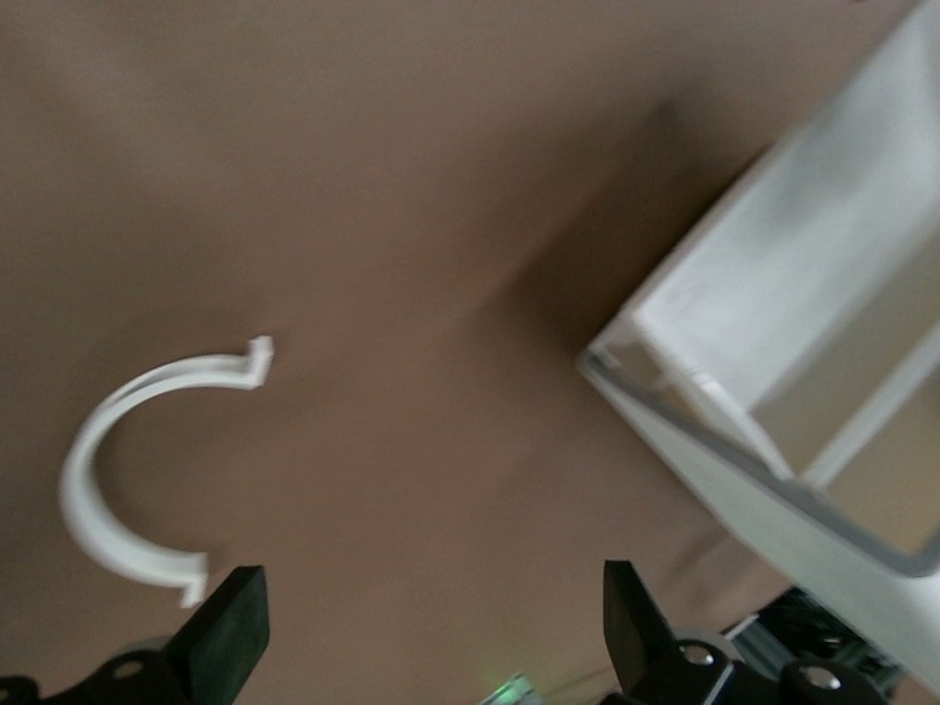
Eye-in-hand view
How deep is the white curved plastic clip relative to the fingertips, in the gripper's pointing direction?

19.6 cm

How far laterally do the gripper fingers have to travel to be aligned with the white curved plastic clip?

left by 22.9 cm

